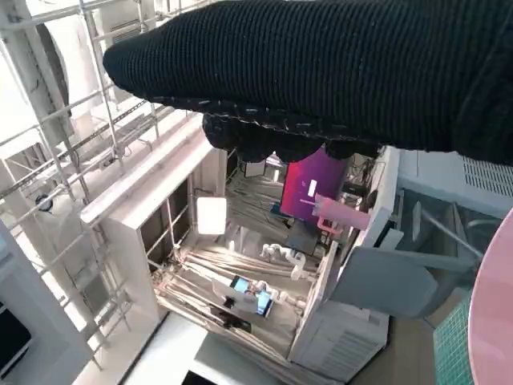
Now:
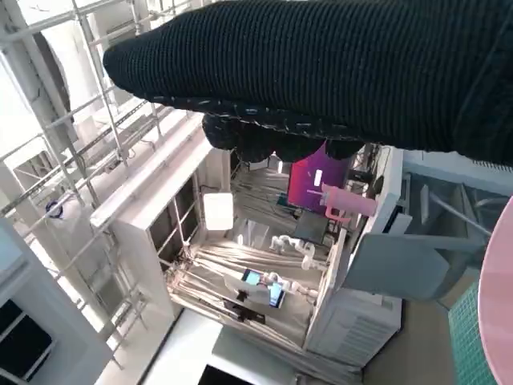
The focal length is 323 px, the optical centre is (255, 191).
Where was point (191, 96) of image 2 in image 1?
on the gripper
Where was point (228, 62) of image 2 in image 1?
moved
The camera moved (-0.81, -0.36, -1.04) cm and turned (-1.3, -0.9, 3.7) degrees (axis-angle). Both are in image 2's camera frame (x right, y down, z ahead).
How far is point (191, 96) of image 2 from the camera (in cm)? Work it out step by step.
In image 1: it moves with the camera, so can't triangulate
Estimated depth ≈ 8.0 cm
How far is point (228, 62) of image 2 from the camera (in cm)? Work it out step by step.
In image 1: it moved, so can't triangulate
Estimated depth ≈ 7.2 cm
